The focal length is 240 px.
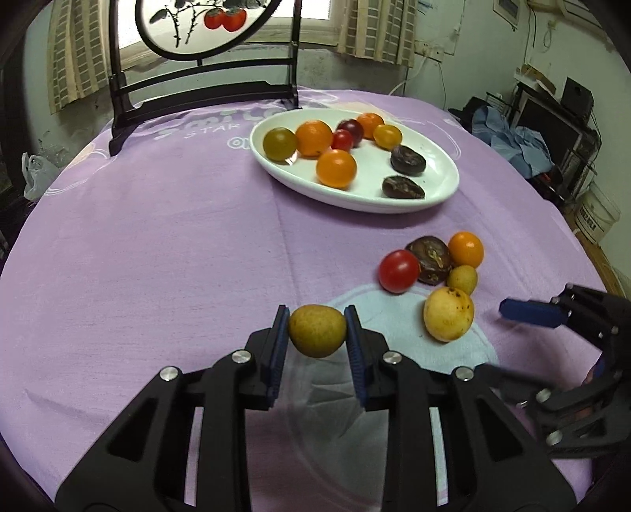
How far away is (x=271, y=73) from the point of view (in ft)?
2.670

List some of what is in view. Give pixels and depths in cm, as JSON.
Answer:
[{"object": "small yellow-green fruit", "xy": [316, 330], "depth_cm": 10.3}, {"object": "dark wooden screen stand", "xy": [205, 95], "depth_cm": 34.6}]

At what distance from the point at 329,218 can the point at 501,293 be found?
0.179 metres

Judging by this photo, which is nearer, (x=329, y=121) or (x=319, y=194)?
(x=319, y=194)

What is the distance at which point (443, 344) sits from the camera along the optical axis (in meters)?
0.144

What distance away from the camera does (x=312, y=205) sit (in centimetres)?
22.1

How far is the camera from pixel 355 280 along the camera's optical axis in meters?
0.173

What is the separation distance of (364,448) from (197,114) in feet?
1.711

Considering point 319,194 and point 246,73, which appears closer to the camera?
point 319,194

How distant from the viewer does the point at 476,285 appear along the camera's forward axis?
0.178m

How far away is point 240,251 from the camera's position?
179mm

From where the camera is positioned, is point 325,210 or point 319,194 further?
point 325,210

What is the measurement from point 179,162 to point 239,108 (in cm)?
20.4

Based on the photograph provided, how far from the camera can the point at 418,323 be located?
15.4 centimetres

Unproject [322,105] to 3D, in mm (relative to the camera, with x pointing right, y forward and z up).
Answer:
(14, 416, 284)

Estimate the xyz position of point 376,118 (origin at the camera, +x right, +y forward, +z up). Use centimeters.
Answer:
(9.1, 31.4, 19.5)

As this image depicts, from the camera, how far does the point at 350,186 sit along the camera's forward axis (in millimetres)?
241

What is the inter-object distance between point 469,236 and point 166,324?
24.2 centimetres
